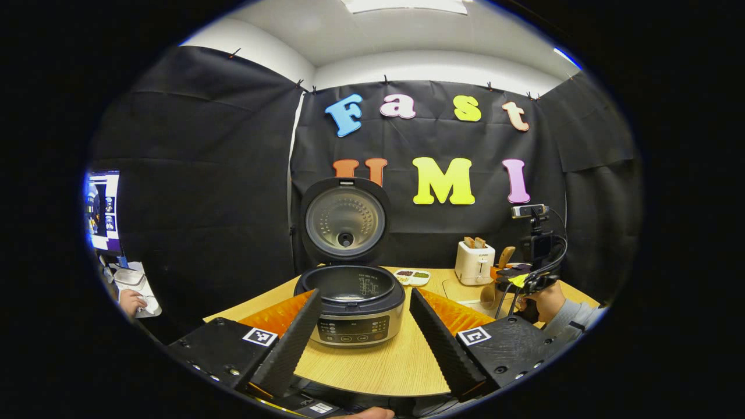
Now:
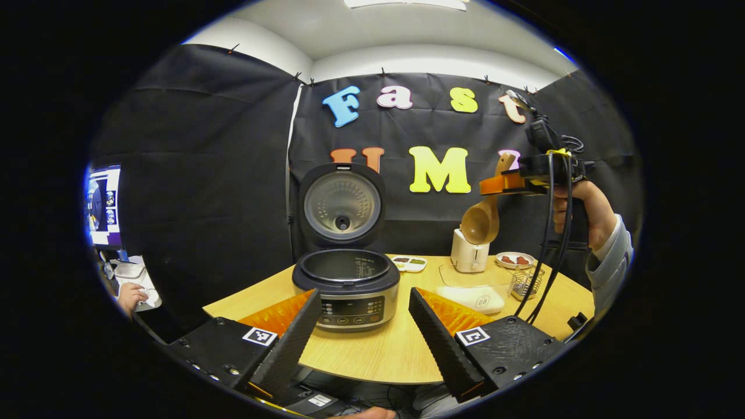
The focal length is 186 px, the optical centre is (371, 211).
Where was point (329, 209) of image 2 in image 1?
[331, 225]
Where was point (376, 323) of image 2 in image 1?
[381, 340]
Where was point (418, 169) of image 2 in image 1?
[421, 180]
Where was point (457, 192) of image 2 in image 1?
[461, 203]
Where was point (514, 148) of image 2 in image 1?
[518, 157]
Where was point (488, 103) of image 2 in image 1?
[491, 111]
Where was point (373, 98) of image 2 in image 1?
[376, 107]
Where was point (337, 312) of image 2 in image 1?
[341, 331]
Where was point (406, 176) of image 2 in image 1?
[410, 188]
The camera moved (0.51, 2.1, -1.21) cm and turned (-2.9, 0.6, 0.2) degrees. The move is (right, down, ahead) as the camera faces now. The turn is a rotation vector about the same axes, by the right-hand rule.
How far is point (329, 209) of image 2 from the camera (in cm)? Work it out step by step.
Same point in image 1: (331, 225)
Lens distortion: small
Corrected for the turn = (331, 225) rotated by (2.9, -0.6, -0.2) degrees = (329, 216)
Disparity in y = 216 - 209 = 7 px, too small to triangulate
Depth ~ 46.8 cm
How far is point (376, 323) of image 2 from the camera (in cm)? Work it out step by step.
Same point in image 1: (381, 340)
Lens distortion: too large to triangulate
Depth ~ 30.3 cm
